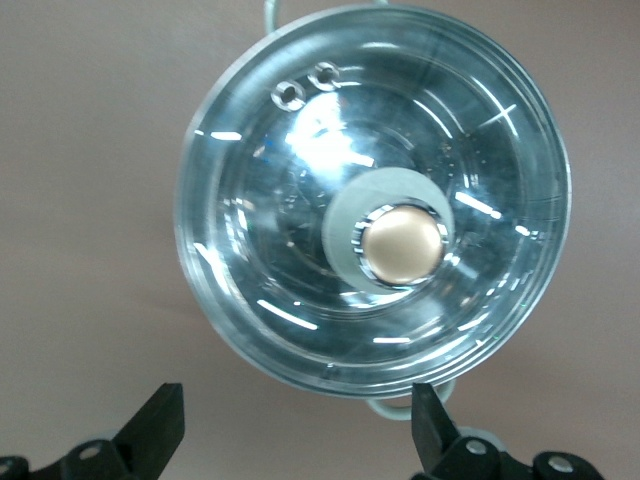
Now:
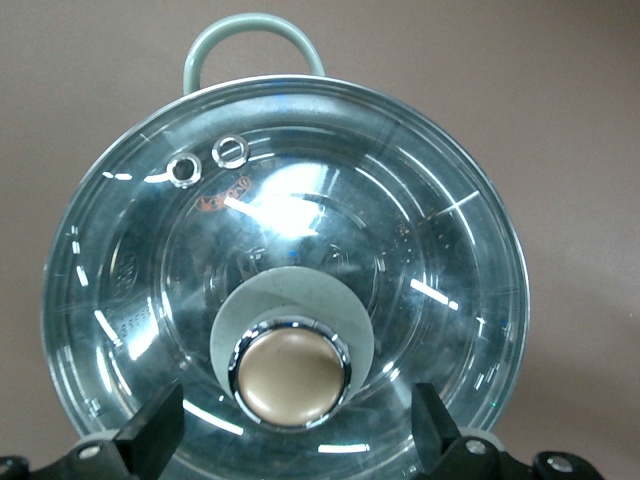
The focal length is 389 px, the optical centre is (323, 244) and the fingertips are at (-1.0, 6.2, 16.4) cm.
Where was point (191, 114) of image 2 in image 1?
[290, 45]
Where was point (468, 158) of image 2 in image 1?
[514, 62]
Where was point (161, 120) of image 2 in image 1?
[267, 50]
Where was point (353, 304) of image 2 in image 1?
[436, 193]
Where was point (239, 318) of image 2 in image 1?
[350, 211]
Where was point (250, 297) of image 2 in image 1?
[356, 194]
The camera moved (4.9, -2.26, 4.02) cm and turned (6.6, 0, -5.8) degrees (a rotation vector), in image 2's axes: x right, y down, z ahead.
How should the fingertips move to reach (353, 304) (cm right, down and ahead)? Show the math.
Same point in image 1: (436, 193)
Lens distortion: small
Without the rotation = (436, 193) rotated by (-6.6, 0, 5.8) degrees = (438, 250)
Disparity in x = 438 - 353 = 85 px
Pixels from centre = 438 - 323 = 115 px
Depth = (focal length × move right - pixels from centre × move ahead) / disparity = (389 × 4.9 - 115 × 4.02) / 85 = (1906.1 - 462.3) / 85 = 1443.8 / 85 = 17.0 cm
Right of the camera = (x - centre x) × depth / focal length = (353 - 323) × 17.0 / 389 = 1.3 cm
Down from the camera = (y - centre y) × depth / focal length = (304 - 244) × 17.0 / 389 = 2.6 cm
Offset = (right, down, depth) - fingertips = (1.3, 2.6, 17.0) - (-1.0, 6.2, 16.4) = (2.3, -3.6, 0.6) cm
Between the fingers? no
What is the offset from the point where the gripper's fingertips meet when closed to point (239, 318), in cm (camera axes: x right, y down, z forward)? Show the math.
Same point in image 1: (350, 211)
Lens distortion: small
Without the rotation = (350, 211) rotated by (-6.6, 0, 5.8) degrees = (351, 259)
Disparity in x = 351 - 239 = 112 px
Pixels from centre = 351 - 323 = 28 px
Depth = (focal length × move right - pixels from centre × move ahead) / disparity = (389 × 4.9 - 28 × 4.02) / 112 = (1906.1 - 112.56) / 112 = 1793.54 / 112 = 16.0 cm
Right of the camera = (x - centre x) × depth / focal length = (239 - 323) × 16.0 / 389 = -3.5 cm
Down from the camera = (y - centre y) × depth / focal length = (318 - 244) × 16.0 / 389 = 3.0 cm
Offset = (right, down, depth) - fingertips = (-3.5, 3.0, 16.0) - (-1.0, 6.2, 16.4) = (-2.5, -3.2, -0.4) cm
Between the fingers? no
